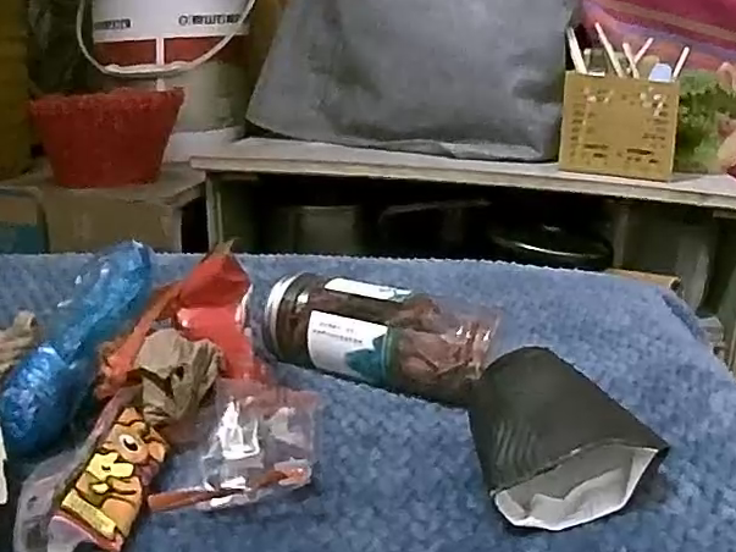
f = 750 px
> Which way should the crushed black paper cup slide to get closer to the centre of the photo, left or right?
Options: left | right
left
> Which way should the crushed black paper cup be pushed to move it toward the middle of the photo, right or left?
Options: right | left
left
